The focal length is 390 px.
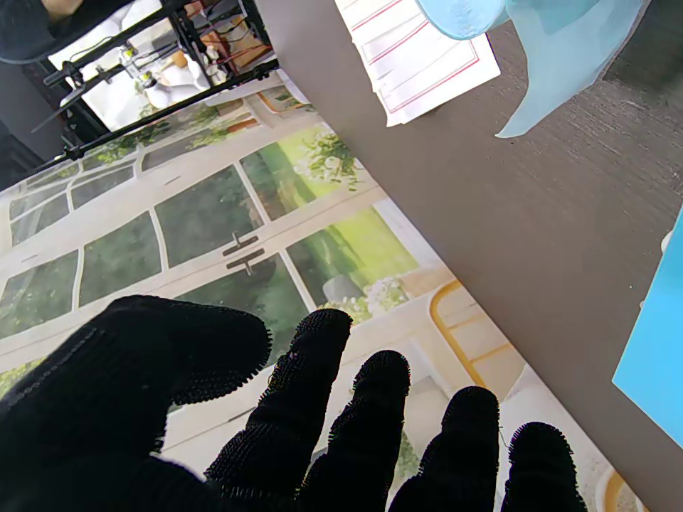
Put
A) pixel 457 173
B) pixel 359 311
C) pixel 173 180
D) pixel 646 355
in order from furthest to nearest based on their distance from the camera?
pixel 173 180 > pixel 359 311 > pixel 457 173 > pixel 646 355

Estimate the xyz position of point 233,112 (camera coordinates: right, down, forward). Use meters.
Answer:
(-0.282, -0.374, 1.017)

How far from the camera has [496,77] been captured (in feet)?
0.94

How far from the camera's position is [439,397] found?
480mm

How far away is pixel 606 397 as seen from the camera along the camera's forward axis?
0.36 metres

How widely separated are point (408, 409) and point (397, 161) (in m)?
0.34

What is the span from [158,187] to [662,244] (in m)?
0.90

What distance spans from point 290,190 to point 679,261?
26.15 inches

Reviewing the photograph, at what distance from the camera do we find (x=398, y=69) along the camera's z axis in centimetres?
37.3

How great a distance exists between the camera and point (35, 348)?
2.153 ft

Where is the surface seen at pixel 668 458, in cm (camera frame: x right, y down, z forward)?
(26.6, 16.5, 31.8)

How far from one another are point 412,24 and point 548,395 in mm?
431

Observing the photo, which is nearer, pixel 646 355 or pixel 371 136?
pixel 646 355

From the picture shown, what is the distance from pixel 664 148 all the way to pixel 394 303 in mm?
397

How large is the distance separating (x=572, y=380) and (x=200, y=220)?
66.5cm

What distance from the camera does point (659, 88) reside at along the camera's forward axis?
185 millimetres

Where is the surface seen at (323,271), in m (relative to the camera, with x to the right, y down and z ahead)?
(-0.030, 0.025, 0.619)

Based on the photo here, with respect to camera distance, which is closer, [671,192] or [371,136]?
[671,192]

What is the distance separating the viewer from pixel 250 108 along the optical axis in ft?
3.31

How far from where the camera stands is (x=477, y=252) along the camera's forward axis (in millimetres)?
475

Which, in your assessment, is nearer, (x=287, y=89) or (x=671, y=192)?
(x=671, y=192)

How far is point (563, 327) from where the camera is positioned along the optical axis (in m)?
0.37

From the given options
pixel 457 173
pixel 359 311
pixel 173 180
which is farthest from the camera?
pixel 173 180
